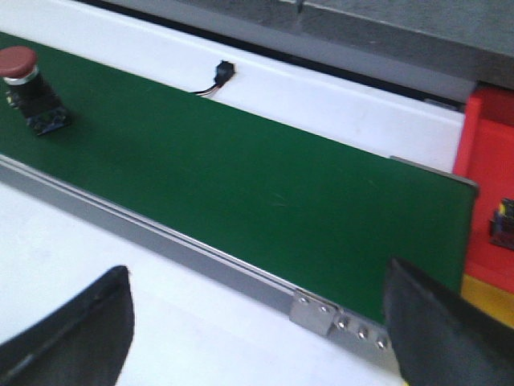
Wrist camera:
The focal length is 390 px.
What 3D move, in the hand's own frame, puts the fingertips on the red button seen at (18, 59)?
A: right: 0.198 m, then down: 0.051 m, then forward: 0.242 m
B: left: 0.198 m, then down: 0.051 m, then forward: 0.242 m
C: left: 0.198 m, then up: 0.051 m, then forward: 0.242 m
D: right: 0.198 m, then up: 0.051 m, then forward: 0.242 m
C
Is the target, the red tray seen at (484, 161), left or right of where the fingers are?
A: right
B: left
A
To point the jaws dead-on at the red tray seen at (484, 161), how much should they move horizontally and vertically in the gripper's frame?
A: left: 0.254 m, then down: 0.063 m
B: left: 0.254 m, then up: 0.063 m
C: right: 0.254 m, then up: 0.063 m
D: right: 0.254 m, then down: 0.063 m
D
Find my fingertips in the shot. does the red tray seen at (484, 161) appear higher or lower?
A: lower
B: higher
B
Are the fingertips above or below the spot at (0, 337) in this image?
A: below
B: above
B
